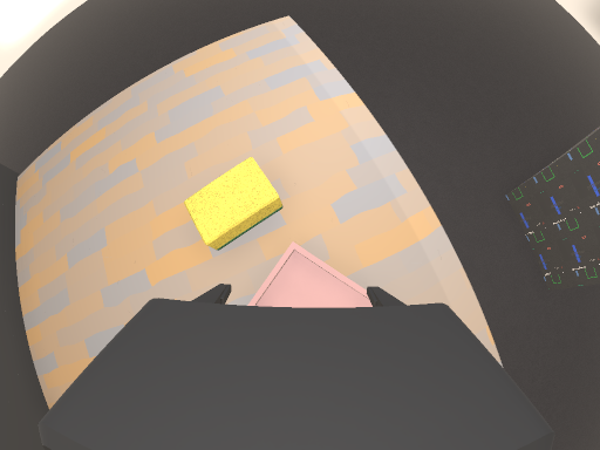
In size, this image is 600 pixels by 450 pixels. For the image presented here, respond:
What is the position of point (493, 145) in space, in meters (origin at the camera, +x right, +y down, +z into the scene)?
(0.958, -0.391, 1.090)

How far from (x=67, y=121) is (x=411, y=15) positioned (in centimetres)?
248.0

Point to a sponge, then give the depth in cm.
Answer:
(232,204), 28.9 cm

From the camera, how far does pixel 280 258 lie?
12.19 inches

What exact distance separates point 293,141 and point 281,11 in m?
1.692

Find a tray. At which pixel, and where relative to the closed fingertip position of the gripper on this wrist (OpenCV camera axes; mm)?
(308, 284), offset (10, 31, 156)

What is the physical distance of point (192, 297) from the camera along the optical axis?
30.4cm

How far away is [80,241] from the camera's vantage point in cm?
33.4

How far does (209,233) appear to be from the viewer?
0.282 meters

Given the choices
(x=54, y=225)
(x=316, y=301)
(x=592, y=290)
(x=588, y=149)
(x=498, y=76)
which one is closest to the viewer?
(x=316, y=301)

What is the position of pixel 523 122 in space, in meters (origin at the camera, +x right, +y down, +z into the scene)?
(1.257, -0.577, 1.119)

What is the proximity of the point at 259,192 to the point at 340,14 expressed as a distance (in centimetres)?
173.0

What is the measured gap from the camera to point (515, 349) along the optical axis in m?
0.848

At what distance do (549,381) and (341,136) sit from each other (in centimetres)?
148.7

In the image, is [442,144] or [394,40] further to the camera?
[394,40]

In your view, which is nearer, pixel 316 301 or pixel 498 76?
pixel 316 301

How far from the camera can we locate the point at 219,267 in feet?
1.021

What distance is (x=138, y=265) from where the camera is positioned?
31.8 cm

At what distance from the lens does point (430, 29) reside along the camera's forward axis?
1.327 meters
